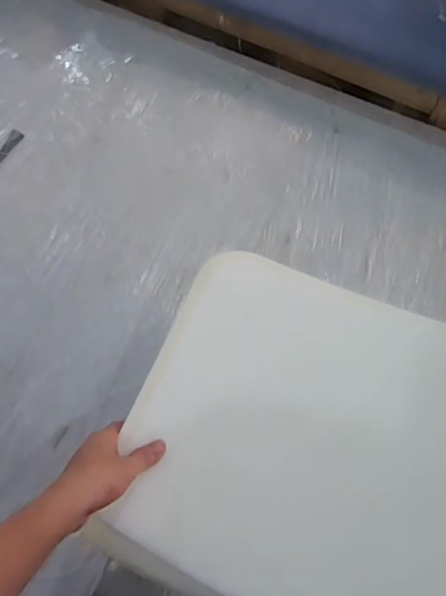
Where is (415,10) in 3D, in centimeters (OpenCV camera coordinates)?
(43.7, -65.6, 115.5)

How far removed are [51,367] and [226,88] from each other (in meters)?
0.756

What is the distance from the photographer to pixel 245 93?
1.208 m

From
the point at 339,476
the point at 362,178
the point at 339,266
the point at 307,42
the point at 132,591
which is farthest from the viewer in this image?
the point at 307,42

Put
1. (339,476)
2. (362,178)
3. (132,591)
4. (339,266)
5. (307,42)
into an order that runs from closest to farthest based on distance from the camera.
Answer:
(339,476) < (132,591) < (339,266) < (362,178) < (307,42)

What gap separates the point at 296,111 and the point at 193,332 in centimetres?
71.3

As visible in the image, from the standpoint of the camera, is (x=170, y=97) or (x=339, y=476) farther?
(x=170, y=97)

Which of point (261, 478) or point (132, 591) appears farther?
point (132, 591)

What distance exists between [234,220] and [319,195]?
0.190 m

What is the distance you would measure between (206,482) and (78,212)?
2.055 feet

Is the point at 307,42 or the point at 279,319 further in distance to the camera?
the point at 307,42

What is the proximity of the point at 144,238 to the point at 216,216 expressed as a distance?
15.4 centimetres

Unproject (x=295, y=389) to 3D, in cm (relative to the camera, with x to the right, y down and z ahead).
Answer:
(9.1, 11.3, 67.9)

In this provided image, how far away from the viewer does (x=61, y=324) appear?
0.944 m

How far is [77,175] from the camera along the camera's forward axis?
1.099 meters

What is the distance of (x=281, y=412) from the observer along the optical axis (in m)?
0.676

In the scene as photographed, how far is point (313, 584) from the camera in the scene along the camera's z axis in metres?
0.623

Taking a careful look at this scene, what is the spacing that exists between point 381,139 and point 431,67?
19.0 cm

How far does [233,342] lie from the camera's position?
691mm

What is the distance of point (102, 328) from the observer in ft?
3.108

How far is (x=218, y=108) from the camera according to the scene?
119.3cm

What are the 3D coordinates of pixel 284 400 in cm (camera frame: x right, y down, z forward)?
(7.6, 12.6, 67.8)

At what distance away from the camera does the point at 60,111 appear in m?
1.171
